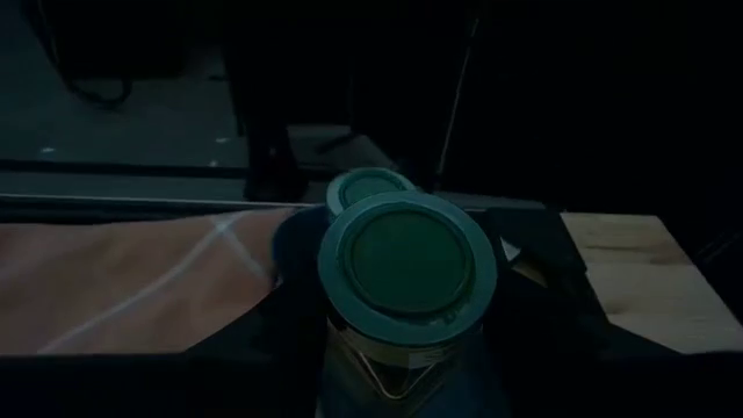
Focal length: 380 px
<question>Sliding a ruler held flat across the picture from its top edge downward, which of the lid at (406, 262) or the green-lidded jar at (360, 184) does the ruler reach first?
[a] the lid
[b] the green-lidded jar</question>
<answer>[b] the green-lidded jar</answer>
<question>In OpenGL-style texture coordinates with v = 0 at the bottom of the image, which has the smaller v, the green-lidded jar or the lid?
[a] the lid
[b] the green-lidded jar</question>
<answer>[a] the lid</answer>
